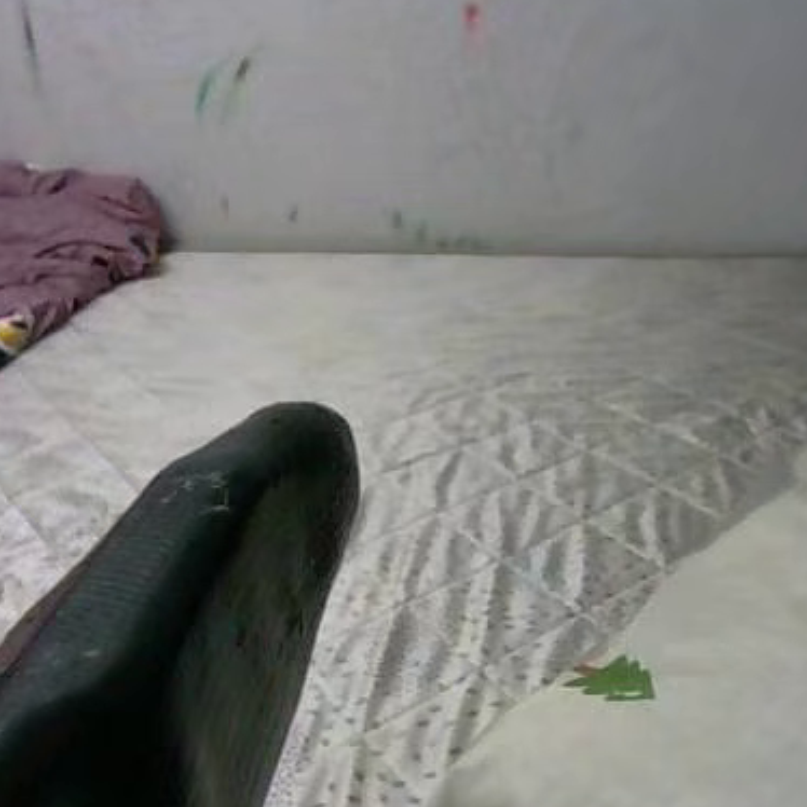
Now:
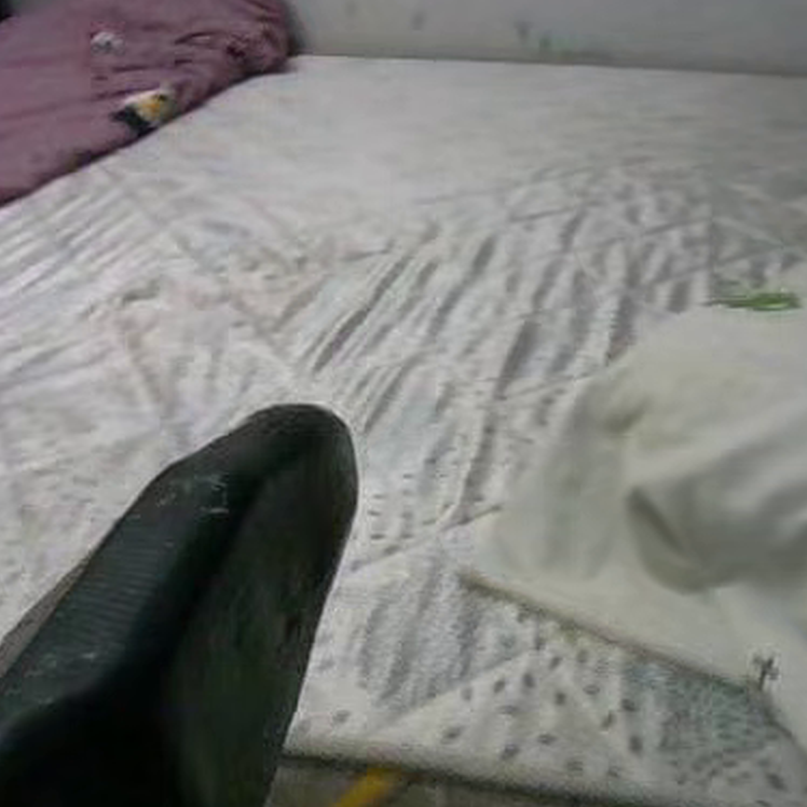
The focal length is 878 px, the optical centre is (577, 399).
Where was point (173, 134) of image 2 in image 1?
[31, 365]
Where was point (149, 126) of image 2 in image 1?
[6, 357]
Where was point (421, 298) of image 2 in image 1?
hidden
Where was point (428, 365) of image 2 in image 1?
hidden
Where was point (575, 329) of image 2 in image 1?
[450, 617]
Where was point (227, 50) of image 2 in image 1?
[93, 260]
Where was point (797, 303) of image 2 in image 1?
[651, 688]
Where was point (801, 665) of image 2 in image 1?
out of view
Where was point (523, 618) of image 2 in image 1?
out of view
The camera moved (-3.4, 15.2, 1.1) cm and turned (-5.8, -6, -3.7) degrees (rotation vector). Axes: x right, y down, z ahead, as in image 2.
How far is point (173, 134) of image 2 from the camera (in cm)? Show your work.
Same point in image 1: (31, 365)
Lens distortion: small
Without the rotation = (31, 365) rotated by (5.8, 6, 3.7) degrees = (152, 249)
Shift in y = 249 − 134 = 115 px
Pixels from centre = 249 − 399 = -150 px
Depth = (focal length × move down − pixels from centre × move ahead) ÷ shift = (878 × 15.2 − (-150) × 1.1) ÷ 115 = (13345.6 − (-165)) ÷ 115 = 13510.6 ÷ 115 = 117.5 cm
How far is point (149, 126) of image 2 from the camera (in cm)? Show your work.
Same point in image 1: (6, 357)
Lens distortion: small
Without the rotation = (6, 357) rotated by (5.8, 6, 3.7) degrees = (130, 240)
Shift in y = 240 − 126 = 114 px
Pixels from centre = 240 − 399 = -159 px
Depth = (focal length × move down − pixels from centre × move ahead) ÷ shift = (878 × 15.2 − (-159) × 1.1) ÷ 114 = (13345.6 − (-174.9)) ÷ 114 = 13520.5 ÷ 114 = 118.6 cm
